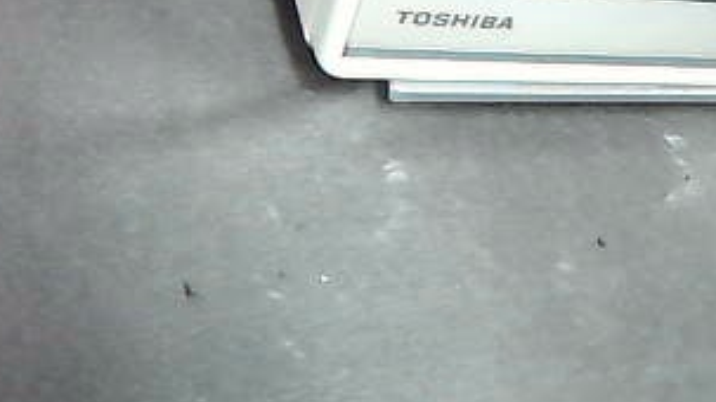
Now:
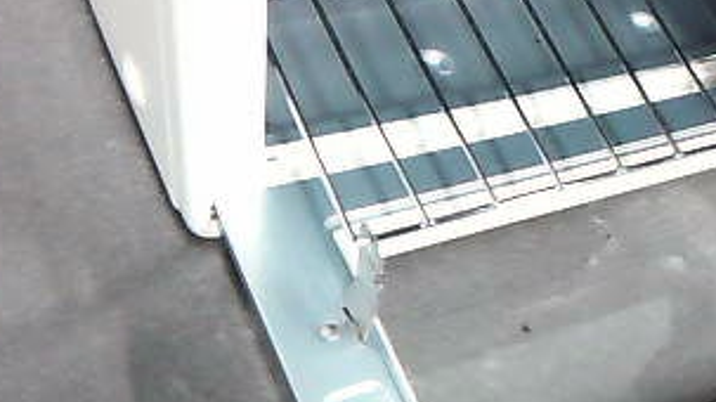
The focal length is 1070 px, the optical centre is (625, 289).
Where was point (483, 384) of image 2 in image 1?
[554, 281]
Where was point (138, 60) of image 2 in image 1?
out of view
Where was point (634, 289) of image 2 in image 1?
[706, 229]
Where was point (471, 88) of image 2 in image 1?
hidden
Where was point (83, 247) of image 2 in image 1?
[200, 64]
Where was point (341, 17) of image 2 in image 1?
out of view
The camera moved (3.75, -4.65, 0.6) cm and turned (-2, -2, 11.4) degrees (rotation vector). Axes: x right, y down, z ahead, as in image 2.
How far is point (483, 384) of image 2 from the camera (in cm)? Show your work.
Same point in image 1: (554, 281)
Lens distortion: small
Corrected for the turn = (554, 281) rotated by (2, 2, -11.4) degrees = (587, 254)
Disparity in y = 254 − 384 = -130 px
Pixels from centre = 254 − 289 = -35 px
Depth = (focal length × move down − pixels from centre × move ahead) / disparity = (1070 × (-4.65) − (-35) × 0.6) / (-130) = (-4975.5 − (-21)) / (-130) = -4954.5 / (-130) = 38.1 cm
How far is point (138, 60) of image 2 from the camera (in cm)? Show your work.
Same point in image 1: out of view, so can't triangulate
Estimated depth ≈ 33.2 cm
